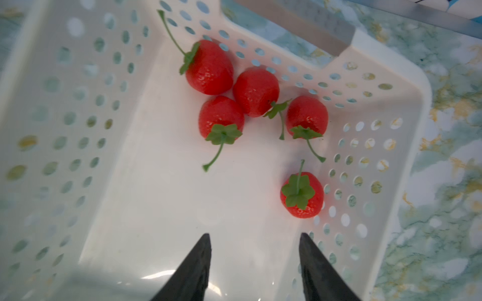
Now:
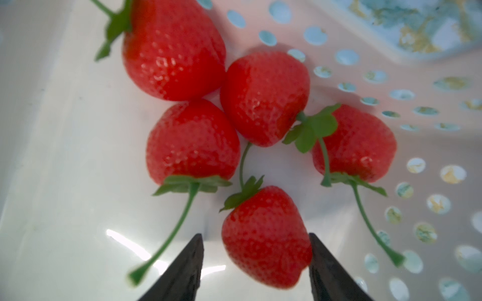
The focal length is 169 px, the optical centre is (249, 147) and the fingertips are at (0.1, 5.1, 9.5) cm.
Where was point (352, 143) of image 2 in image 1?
[302, 111]
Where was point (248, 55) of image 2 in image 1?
[246, 71]
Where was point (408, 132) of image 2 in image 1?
[340, 108]
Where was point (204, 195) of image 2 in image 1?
[227, 145]
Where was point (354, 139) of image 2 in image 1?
[303, 109]
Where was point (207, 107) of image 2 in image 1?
[226, 97]
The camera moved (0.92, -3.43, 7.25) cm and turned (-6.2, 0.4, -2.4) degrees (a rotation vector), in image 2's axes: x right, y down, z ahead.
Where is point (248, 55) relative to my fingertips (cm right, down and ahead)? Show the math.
Match in image 1: (246, 71)
Lens distortion: small
Without the rotation = (246, 71) rotated by (6.2, -0.4, 2.4) degrees = (248, 48)
Disparity in y = 48 - 55 = -7 px, too small to triangulate
Depth: about 7.5 cm
Right of the camera: about -0.1 cm
Down from the camera: about -3.8 cm
From the fingertips = (right, down, depth) - fingertips = (-0.1, -3.8, 7.5) - (0.1, 5.1, 9.5) = (-0.2, -8.9, -2.0) cm
Between the fingers? no
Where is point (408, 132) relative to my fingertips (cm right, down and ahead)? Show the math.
Match in image 1: (340, 108)
Lens distortion: small
Without the rotation = (340, 108) rotated by (6.2, -0.4, 2.4) degrees = (343, 92)
Disparity in x = 343 - 408 = -65 px
Pixels from centre = 343 - 249 = 94 px
Depth = (focal length * move right - pixels from centre * move ahead) / disparity = (169 * 0.92 - 94 * 7.25) / (-65) = (155.48 - 681.5) / (-65) = -526.02 / (-65) = 8.1 cm
Right of the camera = (x - centre x) * depth / focal length = (408 - 249) * 8.1 / 169 = 7.6 cm
Down from the camera = (y - centre y) * depth / focal length = (132 - 147) * 8.1 / 169 = -0.7 cm
From the fingertips = (right, down, depth) - fingertips = (7.6, -0.7, 8.1) - (0.1, 5.1, 9.5) = (7.5, -5.8, -1.4) cm
Between the fingers? no
